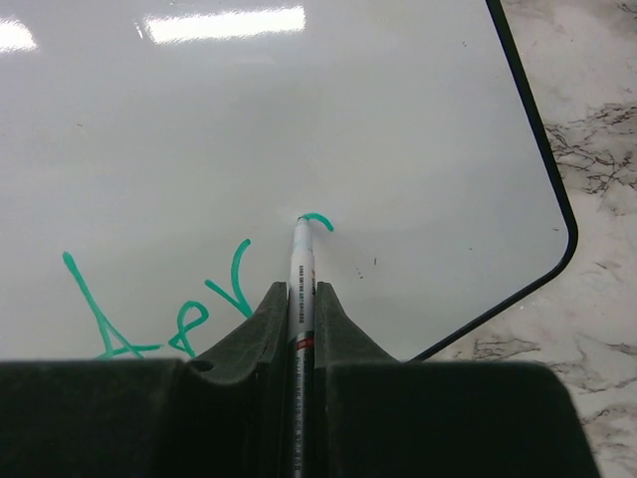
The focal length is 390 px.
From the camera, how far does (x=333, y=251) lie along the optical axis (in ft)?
0.664

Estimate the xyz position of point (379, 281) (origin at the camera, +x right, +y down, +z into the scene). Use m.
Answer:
(0.032, 0.022, 0.212)

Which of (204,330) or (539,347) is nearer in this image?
(204,330)

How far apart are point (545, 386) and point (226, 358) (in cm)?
6.2

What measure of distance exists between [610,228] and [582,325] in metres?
0.064

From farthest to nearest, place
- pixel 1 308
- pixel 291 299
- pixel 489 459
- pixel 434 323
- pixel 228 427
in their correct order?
pixel 434 323 → pixel 1 308 → pixel 291 299 → pixel 228 427 → pixel 489 459

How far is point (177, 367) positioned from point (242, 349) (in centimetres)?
5.2

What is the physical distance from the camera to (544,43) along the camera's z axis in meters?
0.268

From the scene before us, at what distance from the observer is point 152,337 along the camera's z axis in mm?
198

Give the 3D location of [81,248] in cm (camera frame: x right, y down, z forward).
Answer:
(-11.2, 0.3, 18.0)

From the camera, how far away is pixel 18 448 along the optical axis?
0.100ft

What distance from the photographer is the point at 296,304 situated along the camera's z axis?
0.129 meters

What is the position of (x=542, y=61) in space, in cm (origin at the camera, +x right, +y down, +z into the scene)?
(15.3, -12.4, 26.7)

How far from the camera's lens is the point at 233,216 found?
18.9 centimetres

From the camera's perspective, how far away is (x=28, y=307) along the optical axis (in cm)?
18.4

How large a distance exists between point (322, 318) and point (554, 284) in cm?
20.3

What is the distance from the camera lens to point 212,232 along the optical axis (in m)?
0.189

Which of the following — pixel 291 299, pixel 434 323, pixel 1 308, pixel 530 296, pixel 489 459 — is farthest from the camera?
pixel 530 296

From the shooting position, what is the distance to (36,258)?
178 millimetres

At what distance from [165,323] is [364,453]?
0.611 feet

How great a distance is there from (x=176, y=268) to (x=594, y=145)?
270mm

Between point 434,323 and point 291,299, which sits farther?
point 434,323
